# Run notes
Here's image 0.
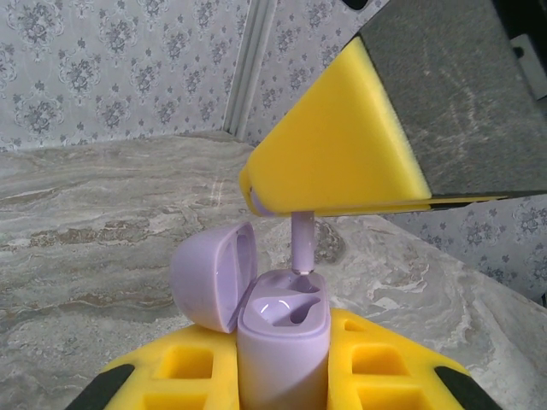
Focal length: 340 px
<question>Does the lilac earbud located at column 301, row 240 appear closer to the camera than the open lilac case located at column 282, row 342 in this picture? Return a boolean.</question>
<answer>false</answer>
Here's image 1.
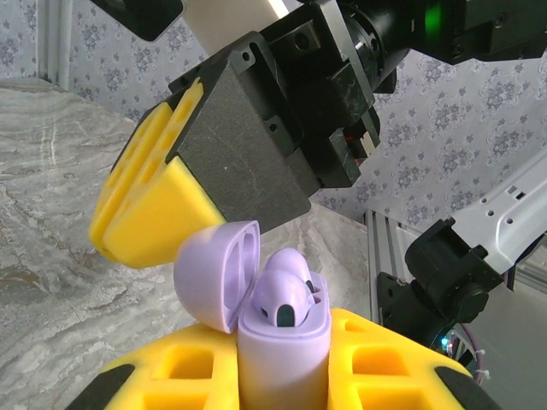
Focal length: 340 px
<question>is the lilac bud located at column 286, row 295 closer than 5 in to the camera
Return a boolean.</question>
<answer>true</answer>
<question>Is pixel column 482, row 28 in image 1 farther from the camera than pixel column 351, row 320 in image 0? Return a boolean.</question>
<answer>true</answer>
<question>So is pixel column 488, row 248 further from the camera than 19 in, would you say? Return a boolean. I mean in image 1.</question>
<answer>false</answer>
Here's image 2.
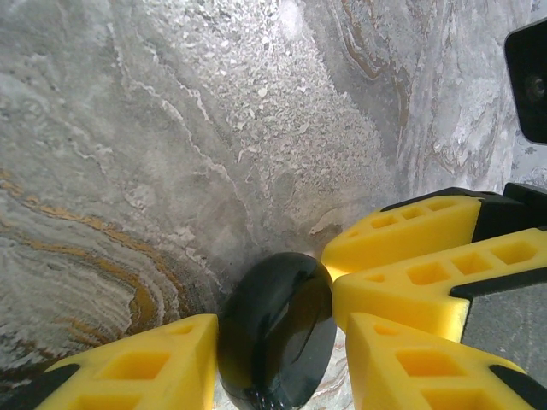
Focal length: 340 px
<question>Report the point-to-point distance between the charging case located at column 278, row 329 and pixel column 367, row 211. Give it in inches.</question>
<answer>roughly 3.9 in</answer>
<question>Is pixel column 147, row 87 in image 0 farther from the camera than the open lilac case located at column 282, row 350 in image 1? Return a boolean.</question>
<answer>true</answer>
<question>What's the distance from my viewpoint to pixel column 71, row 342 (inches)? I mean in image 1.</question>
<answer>roughly 10.6 in</answer>
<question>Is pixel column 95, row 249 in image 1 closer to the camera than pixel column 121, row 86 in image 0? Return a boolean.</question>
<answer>true</answer>
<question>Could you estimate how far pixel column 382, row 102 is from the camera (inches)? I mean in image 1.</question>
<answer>roughly 23.6 in</answer>
